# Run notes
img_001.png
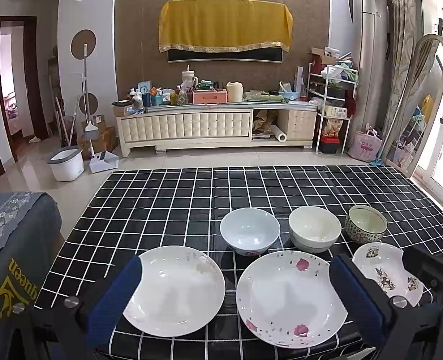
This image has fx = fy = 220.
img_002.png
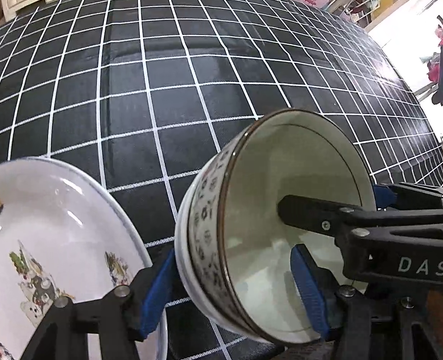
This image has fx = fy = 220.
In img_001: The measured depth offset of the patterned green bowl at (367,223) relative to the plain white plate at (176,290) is 10.4 cm.
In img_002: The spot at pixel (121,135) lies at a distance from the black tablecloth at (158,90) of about 5.8 cm.
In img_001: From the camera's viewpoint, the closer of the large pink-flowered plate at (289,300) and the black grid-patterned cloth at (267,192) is the large pink-flowered plate.
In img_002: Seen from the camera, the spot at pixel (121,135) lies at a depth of 16.9 cm.
